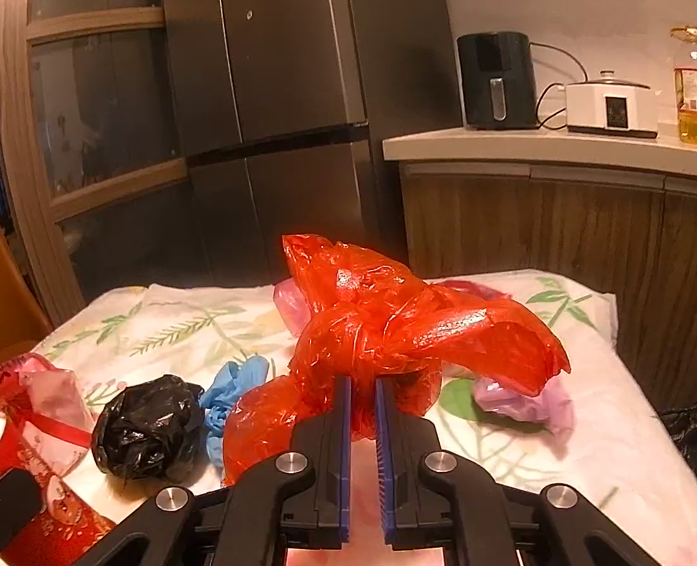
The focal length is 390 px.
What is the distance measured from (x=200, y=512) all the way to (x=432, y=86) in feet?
4.04

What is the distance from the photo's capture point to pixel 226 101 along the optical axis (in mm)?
978

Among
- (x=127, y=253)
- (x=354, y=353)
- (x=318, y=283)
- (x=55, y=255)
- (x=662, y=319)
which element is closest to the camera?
(x=354, y=353)

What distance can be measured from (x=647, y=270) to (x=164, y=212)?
4.694 ft

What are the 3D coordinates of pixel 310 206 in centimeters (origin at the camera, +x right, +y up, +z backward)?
(-9.3, 18.9, -95.4)

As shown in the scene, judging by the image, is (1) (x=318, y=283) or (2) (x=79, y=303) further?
(2) (x=79, y=303)

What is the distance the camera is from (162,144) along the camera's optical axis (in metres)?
1.24

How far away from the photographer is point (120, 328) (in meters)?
0.47

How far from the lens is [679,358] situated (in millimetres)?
649

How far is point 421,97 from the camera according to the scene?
102.6 cm

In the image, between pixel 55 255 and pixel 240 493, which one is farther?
pixel 55 255

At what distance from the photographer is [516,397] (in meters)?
0.23

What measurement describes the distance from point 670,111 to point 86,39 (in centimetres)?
189.2

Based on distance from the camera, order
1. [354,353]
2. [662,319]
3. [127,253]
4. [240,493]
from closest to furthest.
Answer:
1. [240,493]
2. [354,353]
3. [662,319]
4. [127,253]

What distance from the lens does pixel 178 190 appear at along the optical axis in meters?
1.28

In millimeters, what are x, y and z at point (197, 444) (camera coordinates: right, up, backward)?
(-103, -108, -233)

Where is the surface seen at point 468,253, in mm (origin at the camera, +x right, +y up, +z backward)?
(285, 72, -902)

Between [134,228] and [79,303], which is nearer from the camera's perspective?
[79,303]

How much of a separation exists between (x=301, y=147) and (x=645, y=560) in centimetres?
95.0

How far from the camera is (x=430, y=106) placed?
107.5 cm

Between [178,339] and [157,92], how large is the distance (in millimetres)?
1175

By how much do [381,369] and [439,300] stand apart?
0.04 m

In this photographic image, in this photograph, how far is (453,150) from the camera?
807 mm
